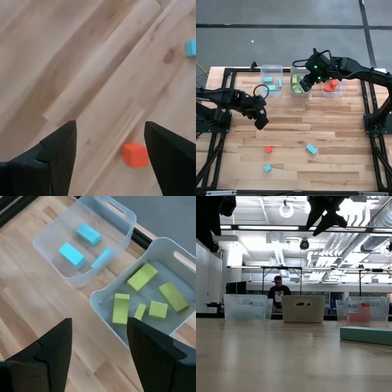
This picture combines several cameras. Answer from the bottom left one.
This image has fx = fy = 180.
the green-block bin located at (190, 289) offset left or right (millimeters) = right: 208
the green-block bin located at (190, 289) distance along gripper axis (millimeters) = 249
